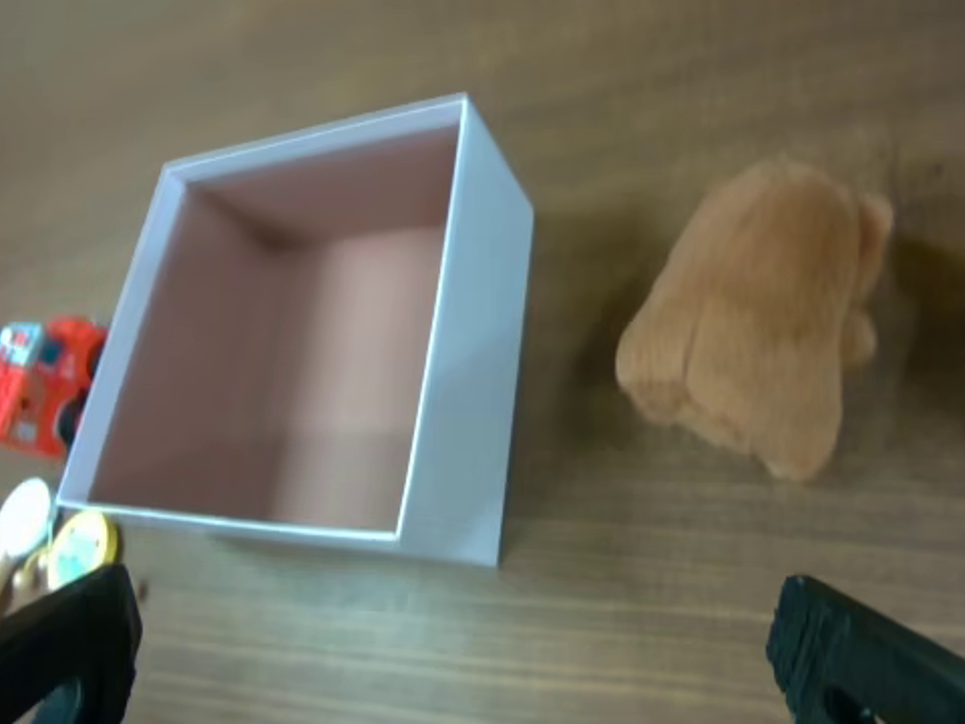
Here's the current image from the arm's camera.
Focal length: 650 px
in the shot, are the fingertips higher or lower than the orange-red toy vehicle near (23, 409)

lower

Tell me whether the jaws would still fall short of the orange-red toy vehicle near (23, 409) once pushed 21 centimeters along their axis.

yes

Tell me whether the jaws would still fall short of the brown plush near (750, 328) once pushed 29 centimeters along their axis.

no

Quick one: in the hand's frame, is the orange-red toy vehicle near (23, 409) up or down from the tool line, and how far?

12.2 centimeters down

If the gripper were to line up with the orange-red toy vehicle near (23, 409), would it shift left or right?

left

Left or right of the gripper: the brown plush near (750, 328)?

right

